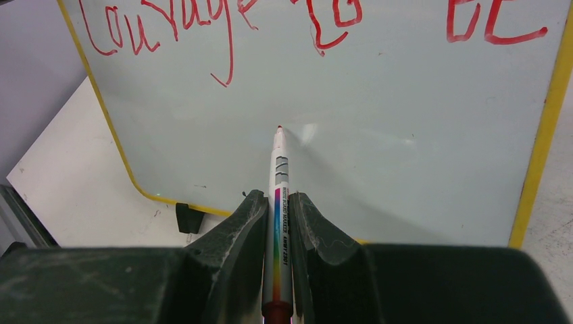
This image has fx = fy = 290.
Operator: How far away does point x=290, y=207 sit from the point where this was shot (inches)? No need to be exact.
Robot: It's 5 in away.
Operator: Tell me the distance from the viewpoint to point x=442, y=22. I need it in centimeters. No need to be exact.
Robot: 14 cm from the camera.
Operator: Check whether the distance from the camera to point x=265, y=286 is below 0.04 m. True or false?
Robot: False.
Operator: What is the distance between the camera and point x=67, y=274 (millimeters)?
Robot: Close to 30 mm.
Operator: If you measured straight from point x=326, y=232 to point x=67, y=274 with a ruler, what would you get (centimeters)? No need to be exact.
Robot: 7 cm or so.
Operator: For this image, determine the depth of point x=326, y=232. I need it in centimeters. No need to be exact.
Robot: 9 cm, roughly.
